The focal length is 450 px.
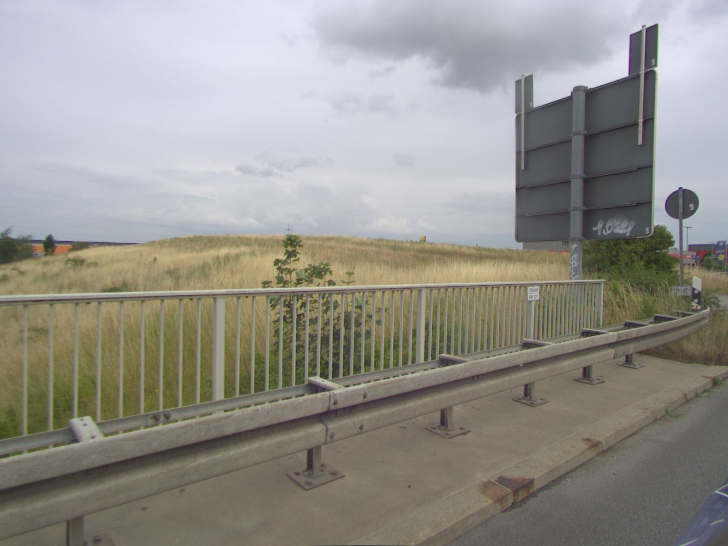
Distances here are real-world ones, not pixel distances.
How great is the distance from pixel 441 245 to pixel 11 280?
37554 mm

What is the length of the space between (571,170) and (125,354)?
13652 mm

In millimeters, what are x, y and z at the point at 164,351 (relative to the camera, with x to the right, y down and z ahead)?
(-6048, 2283, 13742)

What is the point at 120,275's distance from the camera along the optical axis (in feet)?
95.9

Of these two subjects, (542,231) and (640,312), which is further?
(542,231)

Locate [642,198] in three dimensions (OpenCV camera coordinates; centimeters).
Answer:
(606, -156, 978)

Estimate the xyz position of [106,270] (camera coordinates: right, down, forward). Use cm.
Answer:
(-1979, -23, 3476)

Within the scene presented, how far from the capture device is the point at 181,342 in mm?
13785

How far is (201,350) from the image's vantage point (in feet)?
41.0

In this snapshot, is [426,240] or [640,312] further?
[426,240]

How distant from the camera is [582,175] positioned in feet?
35.2

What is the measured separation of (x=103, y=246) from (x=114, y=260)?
66.5ft

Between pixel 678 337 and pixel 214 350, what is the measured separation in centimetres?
983

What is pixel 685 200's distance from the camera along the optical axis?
9091 millimetres

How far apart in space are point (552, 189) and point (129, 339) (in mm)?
13706

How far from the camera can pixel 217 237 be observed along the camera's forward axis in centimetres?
5551

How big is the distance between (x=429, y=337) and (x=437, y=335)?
333 mm

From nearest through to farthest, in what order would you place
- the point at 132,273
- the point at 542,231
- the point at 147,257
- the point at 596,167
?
the point at 596,167 < the point at 542,231 < the point at 132,273 < the point at 147,257

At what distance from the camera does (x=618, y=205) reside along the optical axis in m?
10.3

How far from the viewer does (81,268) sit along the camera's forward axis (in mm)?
38244

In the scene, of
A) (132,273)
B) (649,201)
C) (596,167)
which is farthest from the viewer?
(132,273)

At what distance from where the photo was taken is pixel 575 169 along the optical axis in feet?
35.4

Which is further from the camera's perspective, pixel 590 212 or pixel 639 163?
pixel 590 212
